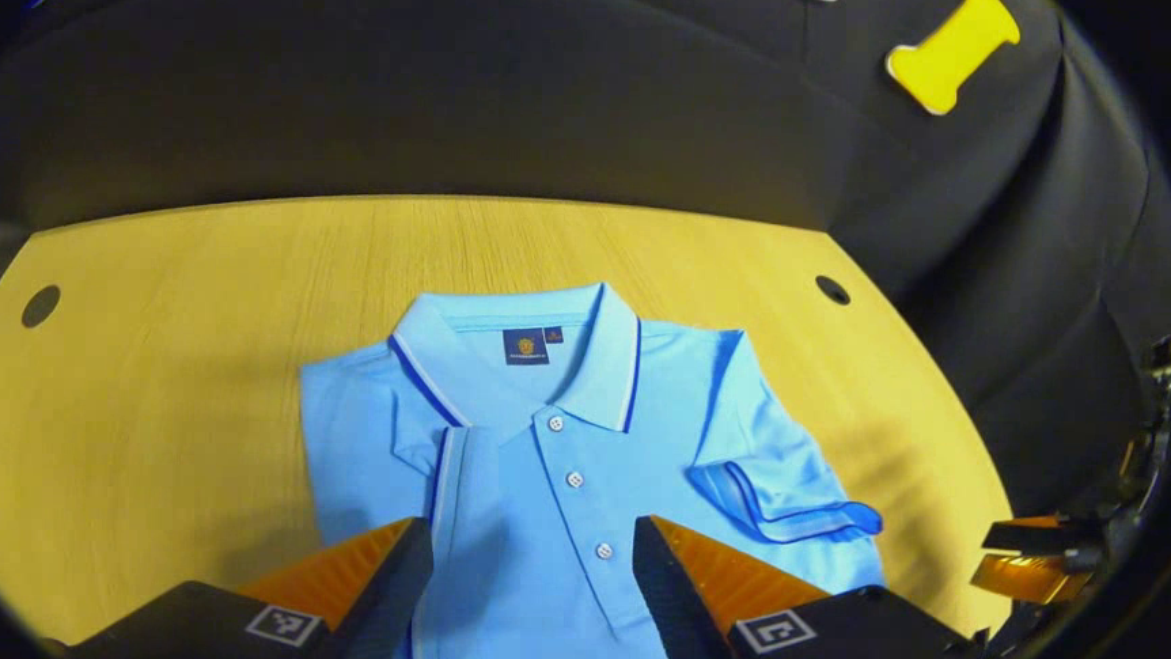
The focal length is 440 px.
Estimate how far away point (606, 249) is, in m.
0.400
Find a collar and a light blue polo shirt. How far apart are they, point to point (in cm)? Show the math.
Collar: at (461, 382), depth ≈ 26.2 cm
Light blue polo shirt: at (545, 416), depth ≈ 25.6 cm
Gap across the image ≈ 5.6 cm
Depth gap = 26.2 − 25.6 = 0.6 cm
Distance = √(gap across the image² + depth gap²) = √(5.6² + 0.6²) = 5.6 cm
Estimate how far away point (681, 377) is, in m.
0.305
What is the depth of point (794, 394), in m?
0.319
